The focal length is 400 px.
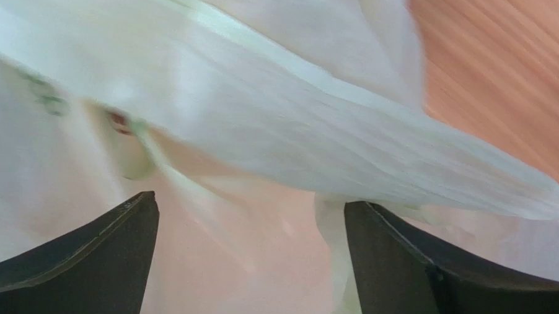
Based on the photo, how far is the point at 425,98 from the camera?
10.63 inches

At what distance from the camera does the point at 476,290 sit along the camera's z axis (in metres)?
0.064

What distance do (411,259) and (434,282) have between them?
1.2 centimetres

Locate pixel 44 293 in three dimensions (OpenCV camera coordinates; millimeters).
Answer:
(-42, 25, 69)

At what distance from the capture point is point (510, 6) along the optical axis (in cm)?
25.1

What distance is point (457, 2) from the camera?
0.811ft

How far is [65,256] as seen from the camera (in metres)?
0.085

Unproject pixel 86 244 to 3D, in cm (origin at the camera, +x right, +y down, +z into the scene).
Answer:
(-4.6, 2.1, 9.2)

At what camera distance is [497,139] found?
0.288 m

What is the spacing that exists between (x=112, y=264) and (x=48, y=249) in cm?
1.8

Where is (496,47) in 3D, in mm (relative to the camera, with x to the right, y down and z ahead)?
(136, -69, 261)

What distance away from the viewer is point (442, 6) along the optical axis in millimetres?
247

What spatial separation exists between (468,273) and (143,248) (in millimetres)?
98

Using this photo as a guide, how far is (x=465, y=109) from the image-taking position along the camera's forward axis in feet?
0.906

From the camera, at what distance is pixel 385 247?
0.105 metres
